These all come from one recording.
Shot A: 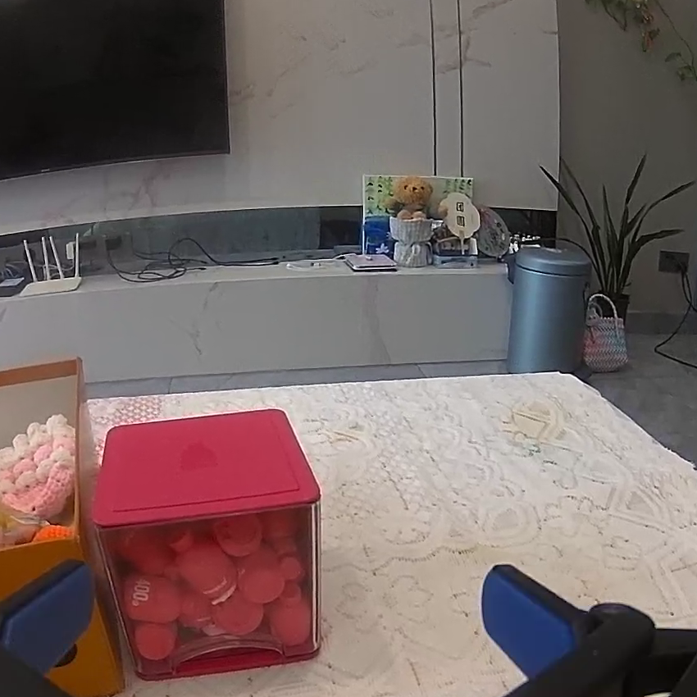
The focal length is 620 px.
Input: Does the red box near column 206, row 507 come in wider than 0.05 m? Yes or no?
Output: Yes.
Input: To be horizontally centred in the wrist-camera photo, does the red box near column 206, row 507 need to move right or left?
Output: Right.
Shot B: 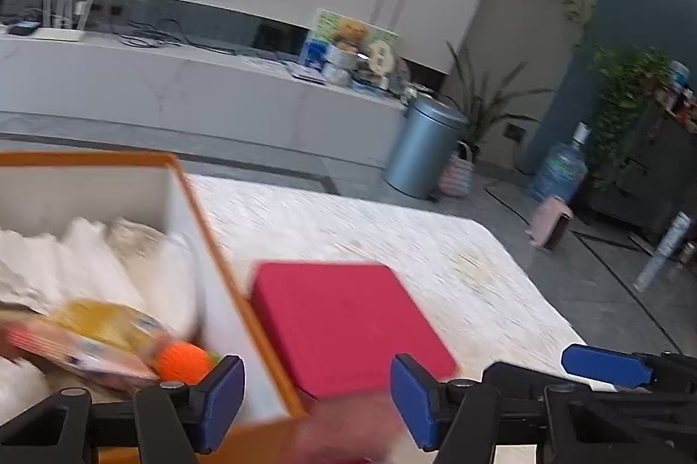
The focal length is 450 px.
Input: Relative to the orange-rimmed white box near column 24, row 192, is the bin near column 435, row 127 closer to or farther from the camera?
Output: Farther.
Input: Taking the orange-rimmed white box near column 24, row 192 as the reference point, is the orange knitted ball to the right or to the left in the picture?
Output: Right.
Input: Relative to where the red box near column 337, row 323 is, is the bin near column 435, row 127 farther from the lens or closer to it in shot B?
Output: Farther.
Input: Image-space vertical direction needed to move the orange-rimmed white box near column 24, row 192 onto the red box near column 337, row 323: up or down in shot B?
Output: Down.
